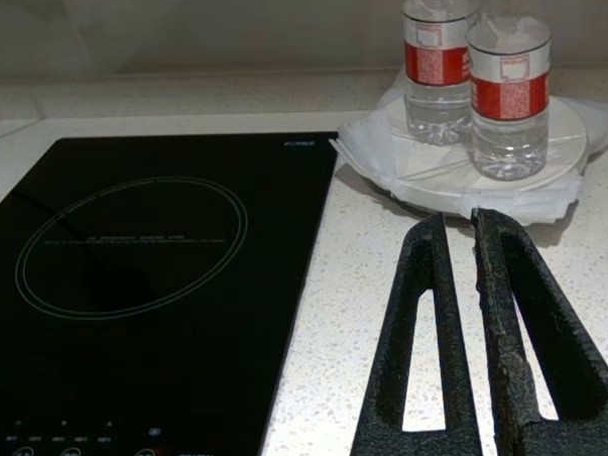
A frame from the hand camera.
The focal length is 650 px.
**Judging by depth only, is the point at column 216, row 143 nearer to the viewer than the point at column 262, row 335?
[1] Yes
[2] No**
2

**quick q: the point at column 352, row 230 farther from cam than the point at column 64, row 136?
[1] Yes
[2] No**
2

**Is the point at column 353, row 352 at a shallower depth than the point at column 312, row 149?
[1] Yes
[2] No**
1

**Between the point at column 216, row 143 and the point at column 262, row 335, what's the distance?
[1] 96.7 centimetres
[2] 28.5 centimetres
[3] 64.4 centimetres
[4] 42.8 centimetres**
2

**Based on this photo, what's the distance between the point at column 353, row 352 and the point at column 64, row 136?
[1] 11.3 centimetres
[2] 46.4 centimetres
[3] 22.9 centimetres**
2

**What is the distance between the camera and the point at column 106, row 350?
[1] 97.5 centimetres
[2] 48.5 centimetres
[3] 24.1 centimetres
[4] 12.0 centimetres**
2

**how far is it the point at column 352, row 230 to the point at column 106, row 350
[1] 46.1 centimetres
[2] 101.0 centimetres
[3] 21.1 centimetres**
3

